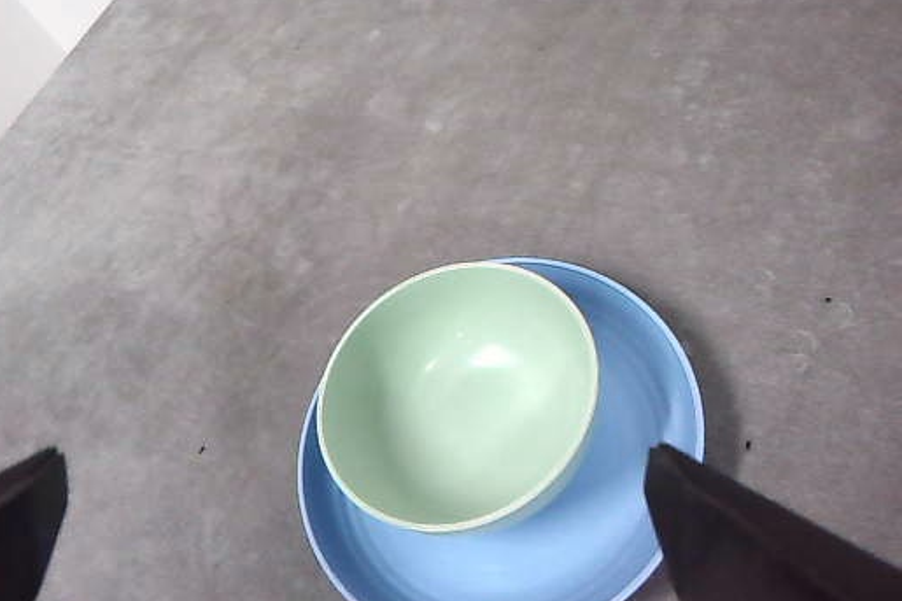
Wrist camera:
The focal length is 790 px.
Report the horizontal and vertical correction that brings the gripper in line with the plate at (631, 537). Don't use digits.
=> Right: twelve centimetres, then down: sixteen centimetres
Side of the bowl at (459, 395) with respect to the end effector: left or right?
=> Right
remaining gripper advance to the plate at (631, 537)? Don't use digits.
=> Eighteen centimetres
